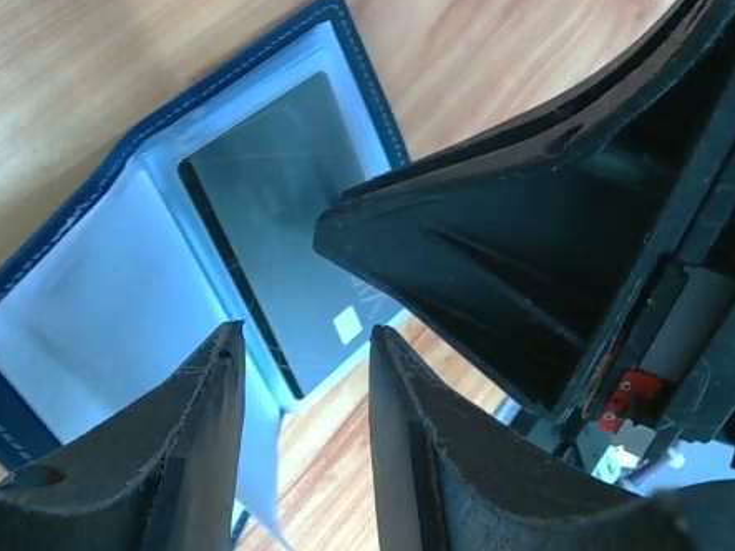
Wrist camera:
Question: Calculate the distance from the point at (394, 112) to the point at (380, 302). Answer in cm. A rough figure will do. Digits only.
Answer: 7

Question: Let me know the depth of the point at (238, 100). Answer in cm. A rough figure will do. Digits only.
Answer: 20

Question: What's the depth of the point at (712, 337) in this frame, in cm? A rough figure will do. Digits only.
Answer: 14

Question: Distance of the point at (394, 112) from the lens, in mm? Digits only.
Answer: 246

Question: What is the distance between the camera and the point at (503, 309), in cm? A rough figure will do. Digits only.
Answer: 18

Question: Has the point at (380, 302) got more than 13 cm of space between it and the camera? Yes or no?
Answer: yes

